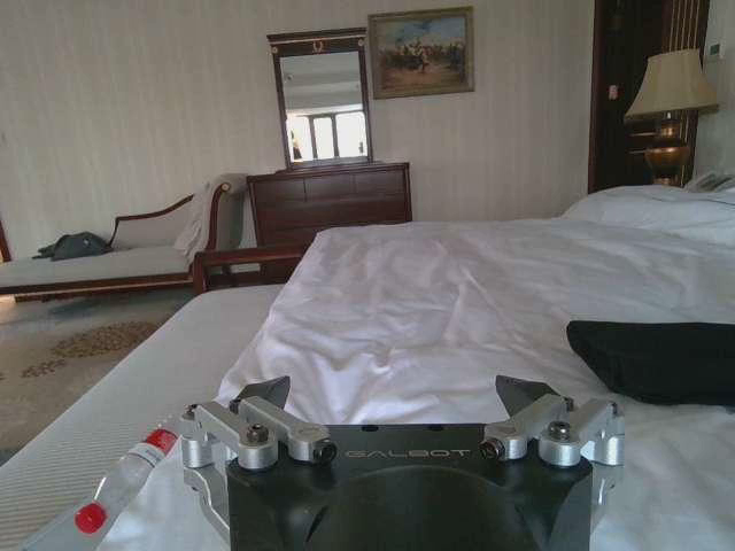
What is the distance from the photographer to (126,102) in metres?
3.501

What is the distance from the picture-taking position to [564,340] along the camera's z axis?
0.636 metres

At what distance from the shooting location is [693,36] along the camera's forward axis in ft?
8.350

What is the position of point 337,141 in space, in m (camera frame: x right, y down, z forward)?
(-0.263, -1.119, 3.610)

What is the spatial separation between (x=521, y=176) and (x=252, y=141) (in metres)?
2.229

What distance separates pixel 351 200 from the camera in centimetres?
329.1

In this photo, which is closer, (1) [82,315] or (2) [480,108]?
(1) [82,315]

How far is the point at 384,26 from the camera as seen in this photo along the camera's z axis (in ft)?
11.339

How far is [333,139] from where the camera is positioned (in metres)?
3.604

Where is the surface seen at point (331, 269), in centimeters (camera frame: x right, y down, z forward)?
(-10.1, -3.4, 118.0)

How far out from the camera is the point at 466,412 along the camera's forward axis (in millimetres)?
454

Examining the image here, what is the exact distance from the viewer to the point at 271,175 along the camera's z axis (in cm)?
323.1

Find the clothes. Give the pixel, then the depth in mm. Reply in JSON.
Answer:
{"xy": [660, 359], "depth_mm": 496}

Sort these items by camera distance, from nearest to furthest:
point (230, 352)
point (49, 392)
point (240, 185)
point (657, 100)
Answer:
point (230, 352)
point (49, 392)
point (657, 100)
point (240, 185)

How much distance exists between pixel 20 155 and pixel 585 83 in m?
4.535

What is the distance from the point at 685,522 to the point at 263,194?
3.200 metres

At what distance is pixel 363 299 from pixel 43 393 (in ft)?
6.554

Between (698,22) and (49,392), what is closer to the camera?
(49,392)
